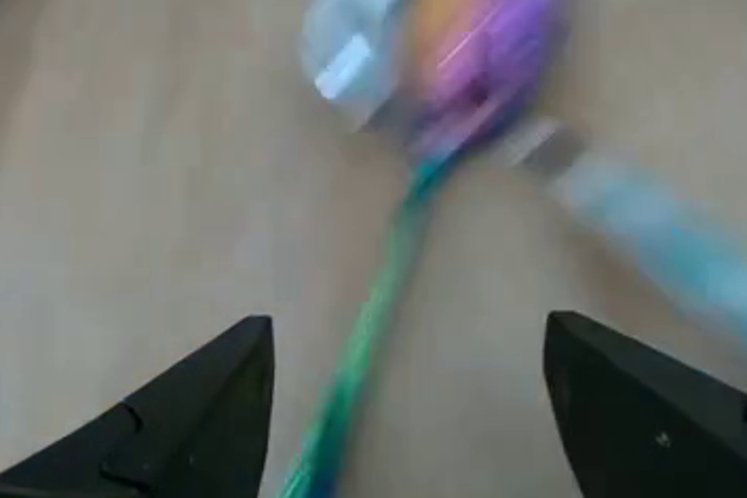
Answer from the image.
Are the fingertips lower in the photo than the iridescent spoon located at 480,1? Yes.
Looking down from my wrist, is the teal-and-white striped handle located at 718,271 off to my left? No.
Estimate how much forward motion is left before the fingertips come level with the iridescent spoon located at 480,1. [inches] Roughly 1.8 inches.
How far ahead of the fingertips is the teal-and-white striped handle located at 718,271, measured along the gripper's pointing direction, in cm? Roughly 1.1 centimeters.
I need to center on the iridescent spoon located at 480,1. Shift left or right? Right.
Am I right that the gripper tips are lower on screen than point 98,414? No.
